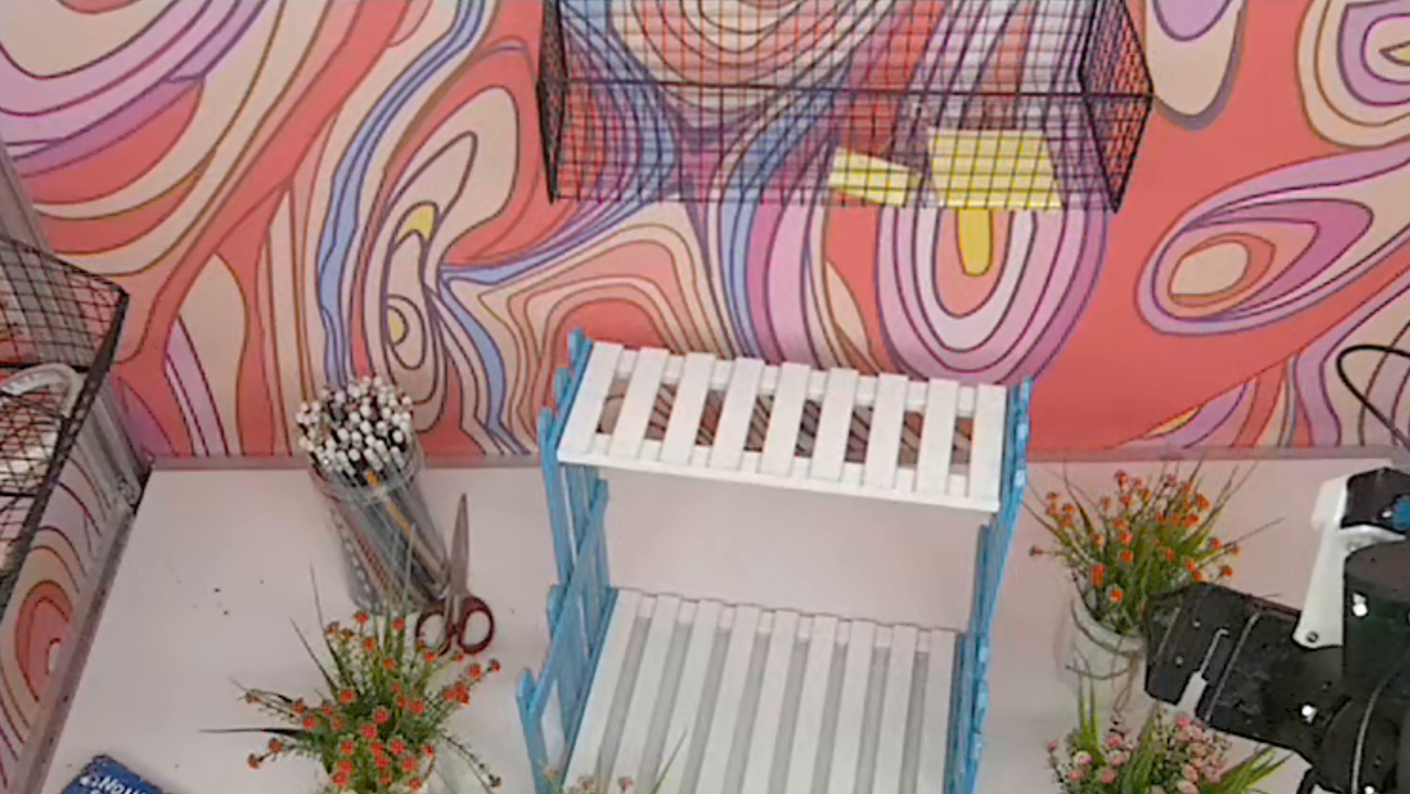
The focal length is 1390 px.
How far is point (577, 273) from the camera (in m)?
1.125
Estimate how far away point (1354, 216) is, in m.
1.097
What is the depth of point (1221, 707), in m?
0.695
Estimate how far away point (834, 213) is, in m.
1.096
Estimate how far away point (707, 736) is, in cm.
102.4
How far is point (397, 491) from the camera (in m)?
1.030
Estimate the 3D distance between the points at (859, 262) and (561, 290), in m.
0.245
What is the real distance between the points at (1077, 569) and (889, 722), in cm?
17.8
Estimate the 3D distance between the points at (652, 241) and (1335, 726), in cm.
67.4
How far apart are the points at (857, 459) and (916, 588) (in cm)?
30.9
